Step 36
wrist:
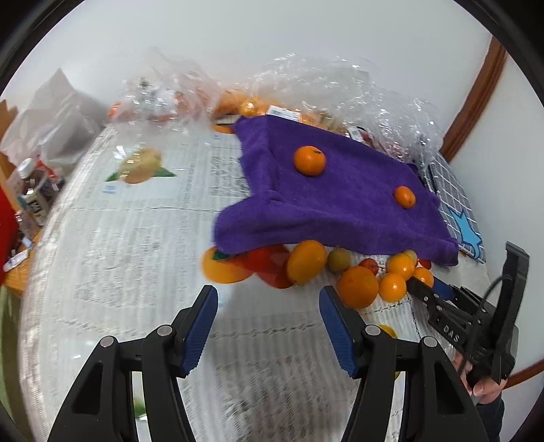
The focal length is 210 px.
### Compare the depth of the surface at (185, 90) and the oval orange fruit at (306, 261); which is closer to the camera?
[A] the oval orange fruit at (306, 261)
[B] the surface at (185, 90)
A

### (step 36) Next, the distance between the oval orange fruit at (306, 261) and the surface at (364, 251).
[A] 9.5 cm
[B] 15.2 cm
A

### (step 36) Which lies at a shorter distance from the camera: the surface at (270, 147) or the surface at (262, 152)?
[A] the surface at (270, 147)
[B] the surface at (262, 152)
B

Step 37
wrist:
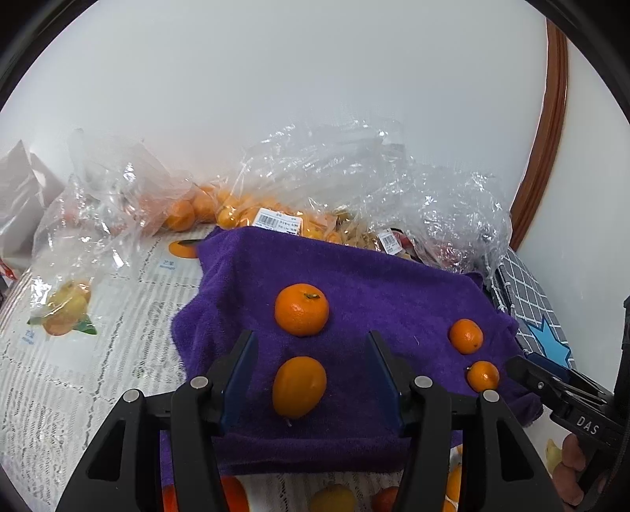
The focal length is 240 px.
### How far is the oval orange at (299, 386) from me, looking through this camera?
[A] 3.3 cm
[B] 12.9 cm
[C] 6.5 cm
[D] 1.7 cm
B

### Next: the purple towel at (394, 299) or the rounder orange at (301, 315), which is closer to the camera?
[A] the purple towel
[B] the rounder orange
B

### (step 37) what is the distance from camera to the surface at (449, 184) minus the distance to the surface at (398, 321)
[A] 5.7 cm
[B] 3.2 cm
A

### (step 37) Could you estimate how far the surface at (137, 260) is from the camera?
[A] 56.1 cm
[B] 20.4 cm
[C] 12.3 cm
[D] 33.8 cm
B

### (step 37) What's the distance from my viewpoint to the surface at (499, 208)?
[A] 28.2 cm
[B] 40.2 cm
A

